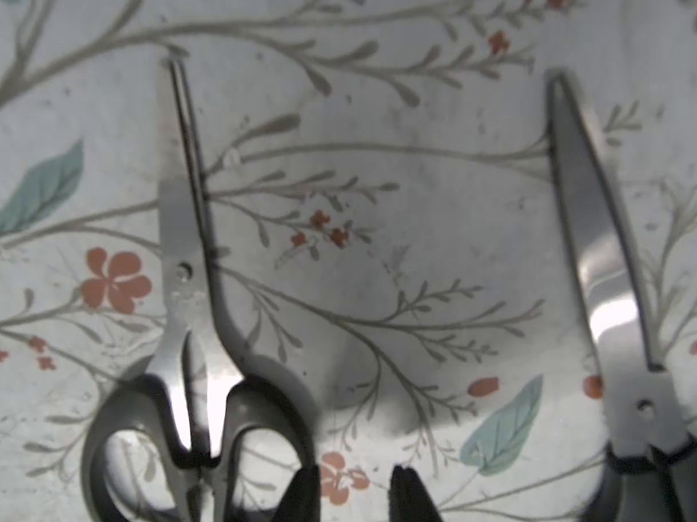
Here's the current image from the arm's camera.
Lateral shift needed to align the end effector with the black-handled scissors at column 663, row 484, in millimeters? Number only. Count right as positive. Answer: 84
How much farther forward along the gripper's pointing direction is the black-handled scissors at column 663, row 484 than the fingertips, in millimeters? Number only. Answer: 9
